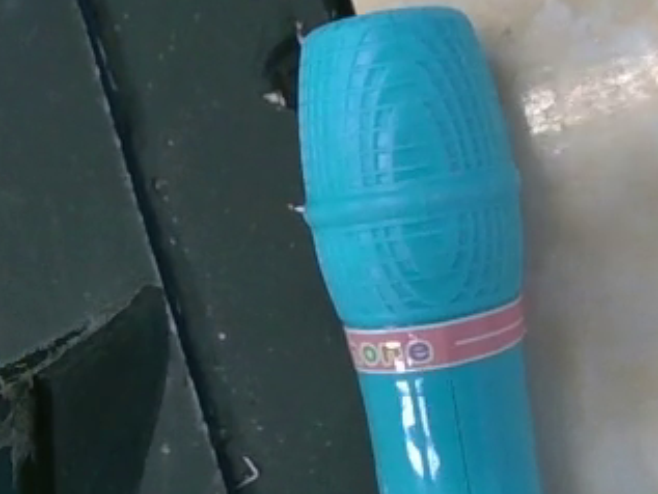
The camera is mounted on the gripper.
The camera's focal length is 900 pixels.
**point <605, 67> vs point <206, 355>, which is further away**
point <206, 355>

**Could you estimate how far point <468, 5> is from the camera in millimeters?**
204 millimetres

**depth of point <576, 345>
Use millimeters.**
203 millimetres

**distance from camera to point <551, 34> in millimeters?**
198 millimetres

**How far off is point <476, 268> from whoever took this picture in millimeters?**
172 millimetres

**Report the depth value at point <569, 125>. Use millimeters.**
198 millimetres

